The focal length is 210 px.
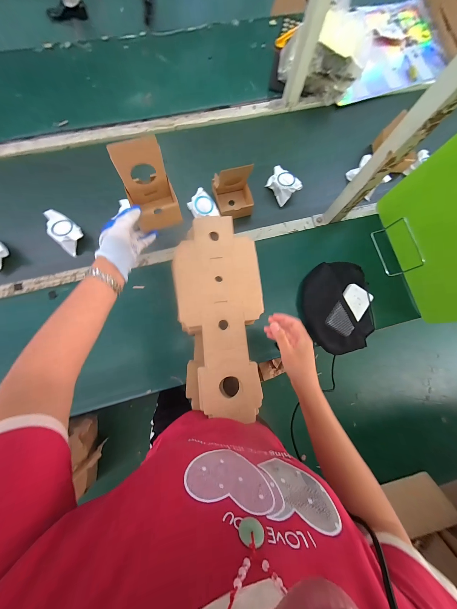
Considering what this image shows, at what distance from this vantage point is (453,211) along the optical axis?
554mm

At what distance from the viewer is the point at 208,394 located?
1.479 feet

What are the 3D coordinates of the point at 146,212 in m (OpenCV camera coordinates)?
(-0.190, -0.215, 0.496)

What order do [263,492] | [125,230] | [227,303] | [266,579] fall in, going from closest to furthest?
1. [266,579]
2. [263,492]
3. [125,230]
4. [227,303]

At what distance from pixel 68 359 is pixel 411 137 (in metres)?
0.696

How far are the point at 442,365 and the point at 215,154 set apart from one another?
1.783 m

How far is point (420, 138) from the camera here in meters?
0.390

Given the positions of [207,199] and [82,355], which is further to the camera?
[207,199]

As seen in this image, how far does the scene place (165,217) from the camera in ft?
1.707

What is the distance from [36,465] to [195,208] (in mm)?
609

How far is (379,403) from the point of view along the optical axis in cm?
146.6

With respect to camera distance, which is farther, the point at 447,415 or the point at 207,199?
the point at 447,415

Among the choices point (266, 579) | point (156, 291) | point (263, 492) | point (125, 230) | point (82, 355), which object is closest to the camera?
point (266, 579)

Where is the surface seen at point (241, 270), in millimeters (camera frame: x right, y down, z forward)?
(31, -78, 490)

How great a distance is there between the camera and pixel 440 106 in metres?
0.338

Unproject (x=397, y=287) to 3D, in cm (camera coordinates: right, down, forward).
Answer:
(50.7, -5.0, 64.0)

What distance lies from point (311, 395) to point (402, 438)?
1.598m

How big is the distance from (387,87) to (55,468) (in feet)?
4.721

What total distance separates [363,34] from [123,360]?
121.2cm

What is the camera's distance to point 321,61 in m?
0.655

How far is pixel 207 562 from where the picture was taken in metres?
0.156

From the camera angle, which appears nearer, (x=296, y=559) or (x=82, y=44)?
(x=296, y=559)

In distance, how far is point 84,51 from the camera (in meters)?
0.704
